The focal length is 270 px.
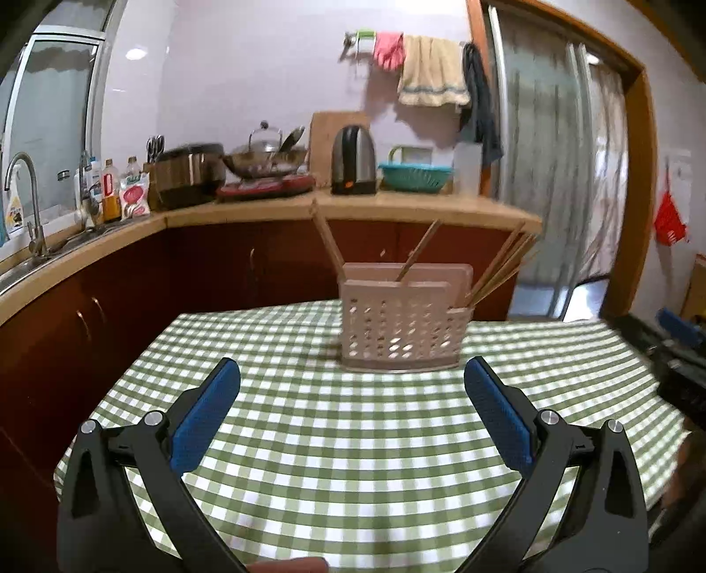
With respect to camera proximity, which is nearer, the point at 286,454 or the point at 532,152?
the point at 286,454

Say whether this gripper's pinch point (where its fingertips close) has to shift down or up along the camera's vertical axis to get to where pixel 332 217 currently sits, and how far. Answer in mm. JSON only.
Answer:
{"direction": "up", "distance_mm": 199}

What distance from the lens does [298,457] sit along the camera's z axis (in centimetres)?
25.1

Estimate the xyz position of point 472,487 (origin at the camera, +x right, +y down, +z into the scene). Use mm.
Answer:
(124, 211, 204)

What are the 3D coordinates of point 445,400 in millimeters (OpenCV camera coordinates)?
(123, 155, 327)

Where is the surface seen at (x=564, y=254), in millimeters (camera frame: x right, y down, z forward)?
(1361, -194, 1360)

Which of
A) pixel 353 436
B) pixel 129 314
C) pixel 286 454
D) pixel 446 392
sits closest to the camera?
pixel 286 454

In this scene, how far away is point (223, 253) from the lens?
29.09 inches

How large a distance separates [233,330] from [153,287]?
1.463ft

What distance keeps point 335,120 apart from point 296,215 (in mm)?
648

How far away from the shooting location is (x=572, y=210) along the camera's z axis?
1.228 metres

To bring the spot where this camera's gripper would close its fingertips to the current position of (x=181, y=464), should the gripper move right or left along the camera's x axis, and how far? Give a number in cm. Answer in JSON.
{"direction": "left", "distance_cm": 5.2}

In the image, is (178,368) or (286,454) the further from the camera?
(178,368)

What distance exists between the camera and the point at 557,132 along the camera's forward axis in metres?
1.108

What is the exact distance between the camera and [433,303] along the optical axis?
332 mm

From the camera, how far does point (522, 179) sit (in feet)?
4.181

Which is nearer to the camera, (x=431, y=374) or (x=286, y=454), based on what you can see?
(x=286, y=454)

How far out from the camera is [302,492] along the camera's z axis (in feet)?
0.689

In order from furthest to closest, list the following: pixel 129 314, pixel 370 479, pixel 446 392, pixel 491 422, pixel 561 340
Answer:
1. pixel 129 314
2. pixel 561 340
3. pixel 446 392
4. pixel 370 479
5. pixel 491 422

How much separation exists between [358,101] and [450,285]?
1021 mm

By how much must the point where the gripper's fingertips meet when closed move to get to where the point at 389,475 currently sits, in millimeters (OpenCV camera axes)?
(38, 163, 100)

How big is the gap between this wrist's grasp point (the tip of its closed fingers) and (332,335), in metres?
0.345

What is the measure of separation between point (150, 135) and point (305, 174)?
1.023 metres

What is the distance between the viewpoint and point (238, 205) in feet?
2.372

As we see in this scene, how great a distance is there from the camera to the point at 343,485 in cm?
22.0

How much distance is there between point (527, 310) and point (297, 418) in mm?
1770

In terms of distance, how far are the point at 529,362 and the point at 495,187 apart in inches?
43.24
